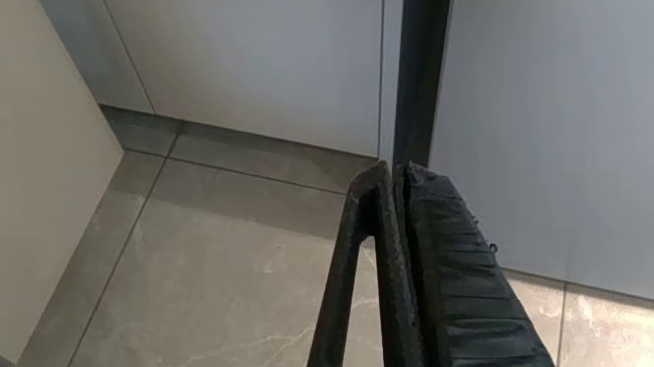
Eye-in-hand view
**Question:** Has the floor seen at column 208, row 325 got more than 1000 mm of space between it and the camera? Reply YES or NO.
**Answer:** NO.

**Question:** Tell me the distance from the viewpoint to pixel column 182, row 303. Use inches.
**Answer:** 33.1 in.

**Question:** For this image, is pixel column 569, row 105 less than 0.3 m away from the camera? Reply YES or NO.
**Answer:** NO.

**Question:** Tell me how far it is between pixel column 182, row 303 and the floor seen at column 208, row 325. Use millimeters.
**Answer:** 48 mm.

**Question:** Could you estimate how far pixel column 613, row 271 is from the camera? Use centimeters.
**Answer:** 73.2 cm.

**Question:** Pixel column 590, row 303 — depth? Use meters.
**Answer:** 0.806 m.

